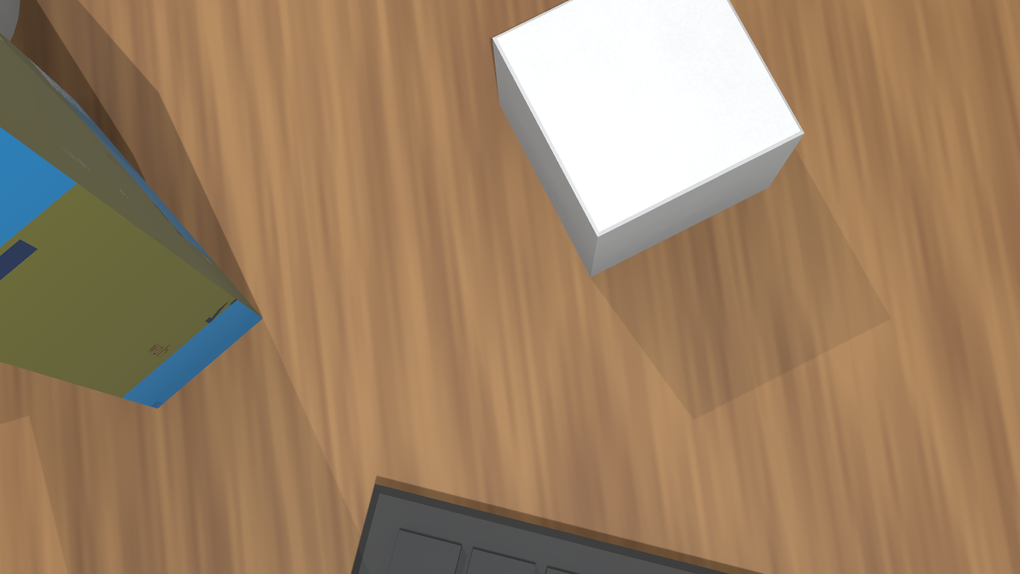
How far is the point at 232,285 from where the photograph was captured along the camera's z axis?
1.190 ft

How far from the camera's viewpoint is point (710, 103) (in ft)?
1.059

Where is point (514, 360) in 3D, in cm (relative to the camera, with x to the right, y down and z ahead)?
(0.1, 2.0, 36.8)

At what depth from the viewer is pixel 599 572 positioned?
0.345 metres

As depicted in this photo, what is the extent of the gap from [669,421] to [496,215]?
2.84 inches

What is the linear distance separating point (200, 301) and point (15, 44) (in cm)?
11.8

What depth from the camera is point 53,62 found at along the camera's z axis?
0.386 meters

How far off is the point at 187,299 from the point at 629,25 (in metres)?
0.121

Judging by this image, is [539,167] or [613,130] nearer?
[613,130]

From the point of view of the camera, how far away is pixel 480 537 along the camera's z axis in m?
0.347

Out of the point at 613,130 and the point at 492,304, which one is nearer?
the point at 613,130

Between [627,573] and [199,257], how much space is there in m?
0.132

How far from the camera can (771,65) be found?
14.97 inches

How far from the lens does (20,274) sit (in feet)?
0.776

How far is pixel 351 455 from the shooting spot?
365mm

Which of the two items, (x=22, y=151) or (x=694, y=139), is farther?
(x=694, y=139)

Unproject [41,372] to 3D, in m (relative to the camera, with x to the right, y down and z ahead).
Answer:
(-0.096, 0.017, 0.282)

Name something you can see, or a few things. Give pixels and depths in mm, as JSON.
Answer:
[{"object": "cube", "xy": [642, 117], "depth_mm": 322}]
